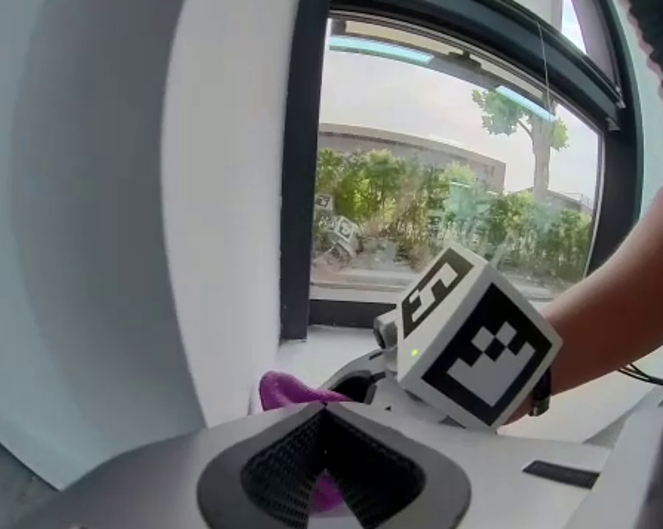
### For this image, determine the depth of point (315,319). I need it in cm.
38.8 cm

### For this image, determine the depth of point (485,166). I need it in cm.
44.6 cm

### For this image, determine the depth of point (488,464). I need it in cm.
4.2 cm

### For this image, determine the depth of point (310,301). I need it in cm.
38.1 cm

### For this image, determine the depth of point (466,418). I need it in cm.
8.1 cm

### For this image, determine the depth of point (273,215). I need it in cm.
25.3 cm

